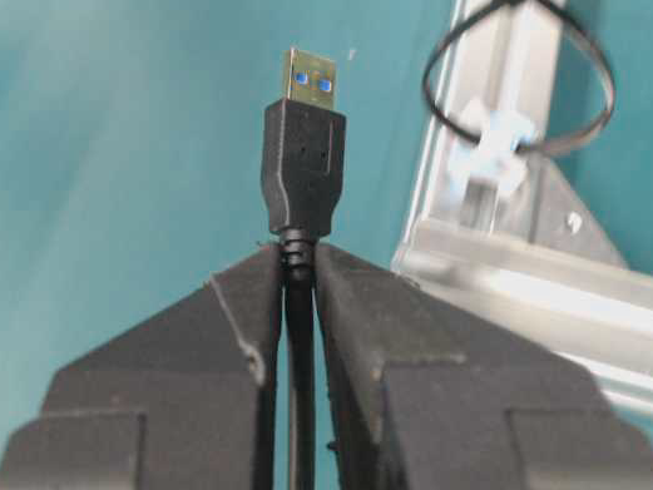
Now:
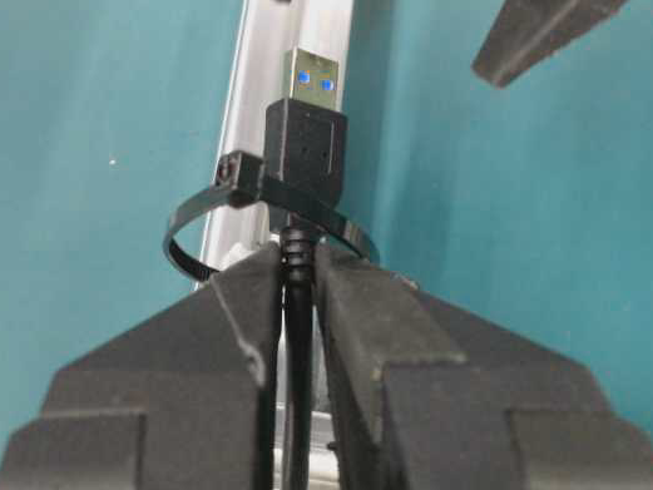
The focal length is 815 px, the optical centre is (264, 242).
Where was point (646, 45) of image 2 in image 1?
out of view
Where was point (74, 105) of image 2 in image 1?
[322, 2]
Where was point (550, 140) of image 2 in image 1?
out of view
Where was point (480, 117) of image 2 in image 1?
out of view
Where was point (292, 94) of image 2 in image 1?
moved
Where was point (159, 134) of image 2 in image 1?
[394, 29]
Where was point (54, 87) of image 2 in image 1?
out of view
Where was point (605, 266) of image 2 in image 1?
out of view
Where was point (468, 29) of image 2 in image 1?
out of view
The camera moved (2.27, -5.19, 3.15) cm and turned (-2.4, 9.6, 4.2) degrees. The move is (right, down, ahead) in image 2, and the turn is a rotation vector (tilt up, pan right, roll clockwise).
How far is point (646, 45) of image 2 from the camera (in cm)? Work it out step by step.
Match in image 1: out of view, so can't triangulate
Estimated depth ≈ 28.4 cm
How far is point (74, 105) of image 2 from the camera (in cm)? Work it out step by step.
Match in image 1: (322, 2)
Lens distortion: small
With the camera's turn undone = (322, 2) rotated by (2.4, -9.6, -4.2) degrees = (166, -35)
Parallax in y = -35 - 105 = -140 px
Pixels from centre = -35 - 242 = -277 px
Depth = (focal length × move down - pixels from centre × move ahead) / parallax = (815 × (-5.19) - (-277) × 3.15) / (-140) = (-4229.85 - (-872.55)) / (-140) = -3357.3 / (-140) = 24.0 cm
